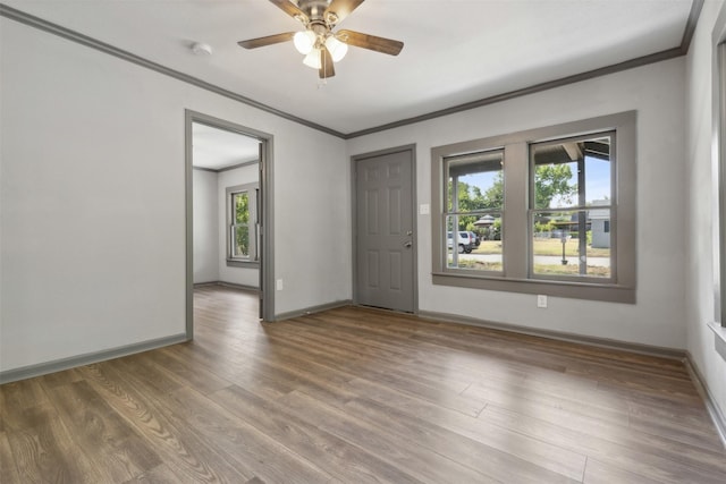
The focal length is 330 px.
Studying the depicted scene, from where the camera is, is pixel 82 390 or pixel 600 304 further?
pixel 600 304

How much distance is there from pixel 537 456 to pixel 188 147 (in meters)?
3.52

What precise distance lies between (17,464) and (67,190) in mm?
1838

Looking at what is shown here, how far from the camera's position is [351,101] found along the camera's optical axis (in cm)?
370

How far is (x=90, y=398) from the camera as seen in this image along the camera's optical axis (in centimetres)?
202

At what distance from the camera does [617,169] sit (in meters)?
2.93

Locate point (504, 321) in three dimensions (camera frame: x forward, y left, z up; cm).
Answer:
(353, -152, -86)

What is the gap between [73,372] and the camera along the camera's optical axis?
94.7 inches

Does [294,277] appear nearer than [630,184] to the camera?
No

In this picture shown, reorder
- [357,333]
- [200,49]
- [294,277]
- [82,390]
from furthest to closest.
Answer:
[294,277], [357,333], [200,49], [82,390]

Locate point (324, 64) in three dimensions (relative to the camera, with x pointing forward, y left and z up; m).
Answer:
(2.36, 0.27, 1.28)

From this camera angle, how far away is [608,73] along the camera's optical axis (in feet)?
9.68

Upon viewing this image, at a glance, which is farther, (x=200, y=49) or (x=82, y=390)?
(x=200, y=49)

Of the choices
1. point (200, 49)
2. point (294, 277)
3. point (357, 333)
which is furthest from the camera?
point (294, 277)

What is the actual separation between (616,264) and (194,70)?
4.23m

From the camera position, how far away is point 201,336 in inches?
131

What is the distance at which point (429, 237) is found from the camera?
4.09 meters

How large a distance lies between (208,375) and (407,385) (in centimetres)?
143

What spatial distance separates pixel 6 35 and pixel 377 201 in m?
3.65

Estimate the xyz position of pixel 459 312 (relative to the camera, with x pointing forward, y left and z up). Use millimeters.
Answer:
(3838, -1137, -824)

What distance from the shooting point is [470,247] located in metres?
3.90

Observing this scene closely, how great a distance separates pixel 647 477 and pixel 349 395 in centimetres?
145

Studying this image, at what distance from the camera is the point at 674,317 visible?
2701mm
